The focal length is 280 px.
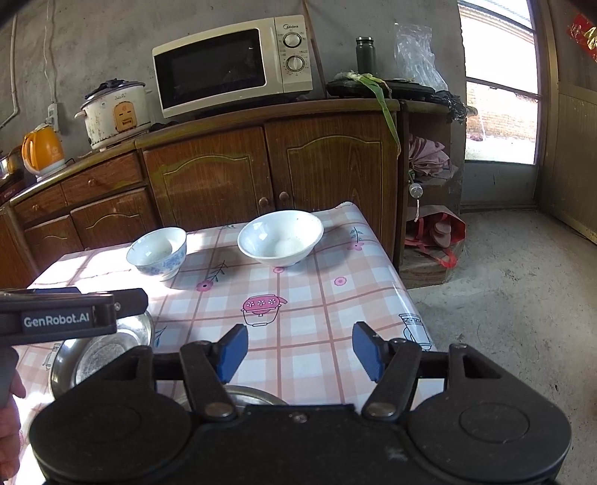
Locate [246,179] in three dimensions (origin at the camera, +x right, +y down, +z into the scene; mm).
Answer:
(-150, -234, 754)

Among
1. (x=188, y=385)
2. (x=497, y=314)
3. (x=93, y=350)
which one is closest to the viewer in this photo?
(x=188, y=385)

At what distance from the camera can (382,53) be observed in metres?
0.900

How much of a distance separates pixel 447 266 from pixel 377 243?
635mm

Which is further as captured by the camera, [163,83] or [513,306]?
[513,306]

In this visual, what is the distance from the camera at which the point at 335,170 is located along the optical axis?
2.476ft

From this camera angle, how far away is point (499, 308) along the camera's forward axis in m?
0.863

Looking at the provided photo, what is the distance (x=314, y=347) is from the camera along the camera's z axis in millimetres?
335

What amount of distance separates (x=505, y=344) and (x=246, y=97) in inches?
44.98

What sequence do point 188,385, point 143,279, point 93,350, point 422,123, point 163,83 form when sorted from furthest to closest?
1. point 422,123
2. point 163,83
3. point 143,279
4. point 93,350
5. point 188,385

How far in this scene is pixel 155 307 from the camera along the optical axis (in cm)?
42.9

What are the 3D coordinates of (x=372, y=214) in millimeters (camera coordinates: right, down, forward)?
(227, -150, 835)

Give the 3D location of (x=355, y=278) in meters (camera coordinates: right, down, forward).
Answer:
(0.086, 0.024, 0.423)

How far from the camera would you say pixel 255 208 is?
80.4 cm

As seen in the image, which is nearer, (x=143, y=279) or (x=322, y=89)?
(x=143, y=279)

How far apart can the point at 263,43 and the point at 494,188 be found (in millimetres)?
1663

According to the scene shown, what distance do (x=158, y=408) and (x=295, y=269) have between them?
16.91 inches

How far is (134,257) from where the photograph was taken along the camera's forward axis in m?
0.474

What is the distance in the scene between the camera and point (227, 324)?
38.7 centimetres

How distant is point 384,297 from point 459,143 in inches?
48.63

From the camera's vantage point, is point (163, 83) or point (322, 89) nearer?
point (163, 83)

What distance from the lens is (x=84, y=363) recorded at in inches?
12.68

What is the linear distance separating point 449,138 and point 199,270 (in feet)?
4.035
